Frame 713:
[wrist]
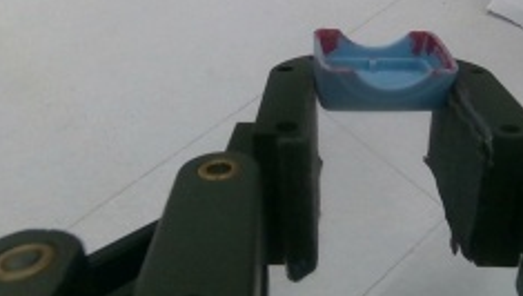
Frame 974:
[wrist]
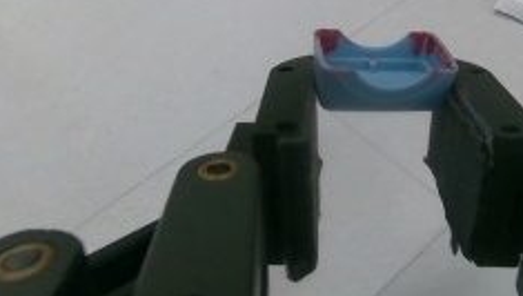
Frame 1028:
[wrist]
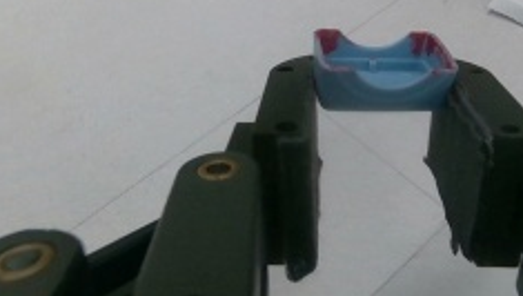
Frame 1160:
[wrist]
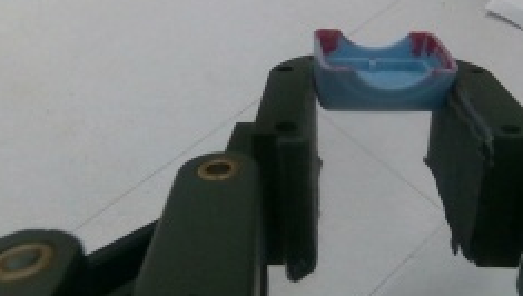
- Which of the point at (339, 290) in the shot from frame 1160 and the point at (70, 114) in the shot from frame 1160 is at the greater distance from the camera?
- the point at (70, 114) in the shot from frame 1160
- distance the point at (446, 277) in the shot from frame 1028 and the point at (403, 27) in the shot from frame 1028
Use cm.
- 11.6 cm
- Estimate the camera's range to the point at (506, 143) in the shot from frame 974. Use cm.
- 6.6 cm
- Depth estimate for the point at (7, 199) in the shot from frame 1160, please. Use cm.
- 20.6 cm
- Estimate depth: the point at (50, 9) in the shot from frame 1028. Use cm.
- 27.9 cm
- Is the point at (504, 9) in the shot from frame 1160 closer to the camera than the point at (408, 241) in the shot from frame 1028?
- no
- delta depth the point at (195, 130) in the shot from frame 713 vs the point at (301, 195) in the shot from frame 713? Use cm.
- 12.5 cm
